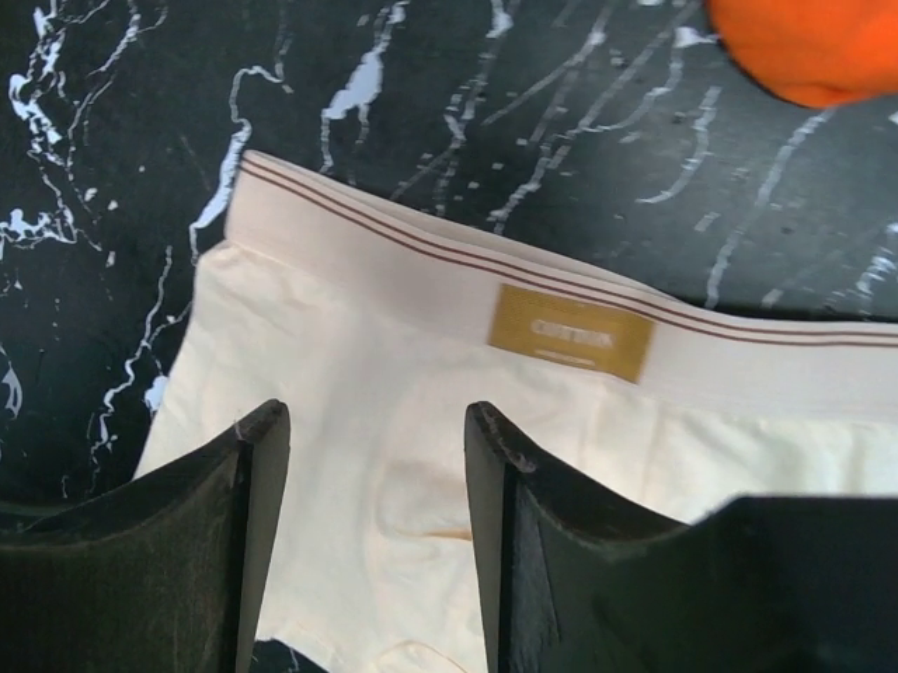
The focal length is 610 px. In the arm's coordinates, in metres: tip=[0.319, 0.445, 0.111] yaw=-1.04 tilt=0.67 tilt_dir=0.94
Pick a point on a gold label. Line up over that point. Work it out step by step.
Gold label: at (571, 331)
Where the gripper would land: (452, 327)
Error right in the picture: about 0.044 m
Error up in the picture: about 0.002 m
Picture right, in the arm's axes = (cos(yaw), sin(yaw)) = (cos(-1.04), sin(-1.04)) = (0.506, -0.862)
Picture up, in the arm's axes = (-sin(yaw), cos(yaw)) = (0.862, 0.506)
Move = error right * picture right + error up * picture up = 0.044 * (0.506, -0.862) + 0.002 * (0.862, 0.506) = (0.024, -0.037) m
New position = tip + move = (0.319, 0.445) + (0.024, -0.037) = (0.343, 0.408) m
Distance to move = sqrt(0.024^2 + (-0.037)^2) = 0.044 m
Lined up before moving (within 0.02 m)? 0.044 >= 0.02, so no
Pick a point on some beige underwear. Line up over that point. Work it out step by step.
Beige underwear: at (792, 470)
Where the gripper would land: (452, 327)
Error right in the picture: about 0.124 m
Error up in the picture: about -0.045 m
Picture right, in the arm's axes = (cos(yaw), sin(yaw)) = (cos(-1.04), sin(-1.04)) = (0.506, -0.862)
Picture up, in the arm's axes = (-sin(yaw), cos(yaw)) = (0.862, 0.506)
Move = error right * picture right + error up * picture up = 0.124 * (0.506, -0.862) + (-0.045) * (0.862, 0.506) = (0.024, -0.130) m
New position = tip + move = (0.319, 0.445) + (0.024, -0.130) = (0.343, 0.315) m
Distance to move = sqrt(0.024^2 + (-0.130)^2) = 0.132 m
Lined up before moving (within 0.02 m)? 0.132 >= 0.02, so no
